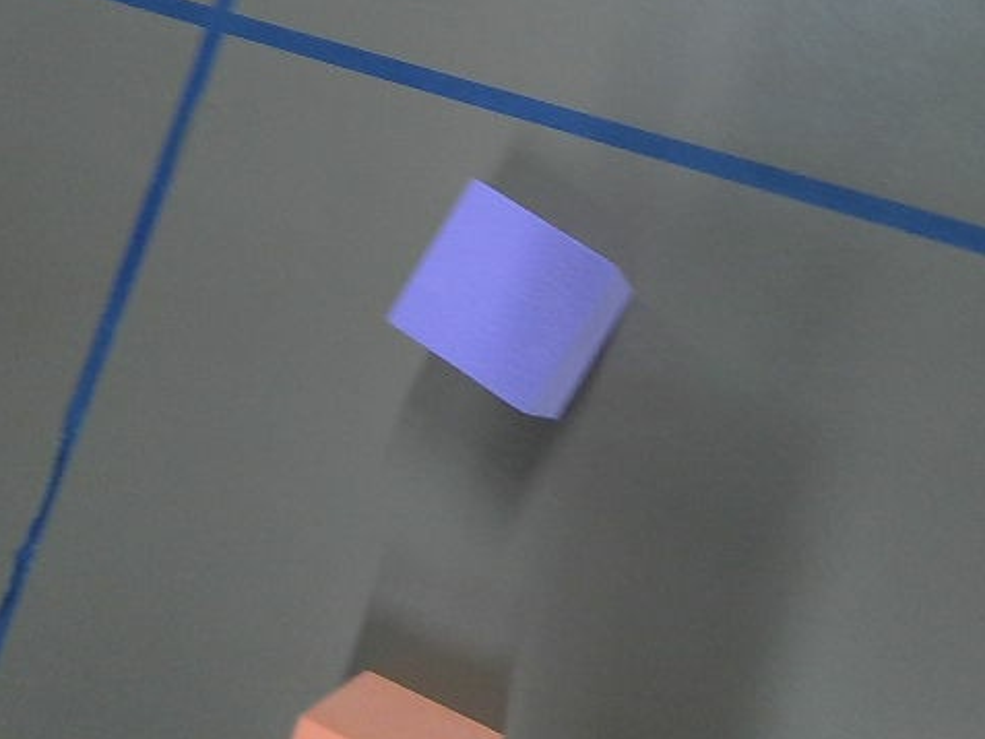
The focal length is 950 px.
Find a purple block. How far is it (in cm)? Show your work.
Location: (517, 304)
Edge pixels: (428, 250), (595, 354)
Apparent size = √((595 − 428)² + (354 − 250)²) = 197 px
Physical size ≈ 7.6 cm
Depth = focal length × physical size / apparent size = 950 × 7.6 / 197 = 36.6 cm
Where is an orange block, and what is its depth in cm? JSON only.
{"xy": [374, 727], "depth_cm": 33.8}
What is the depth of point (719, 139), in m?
0.39
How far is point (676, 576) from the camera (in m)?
0.37
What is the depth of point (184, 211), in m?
0.43
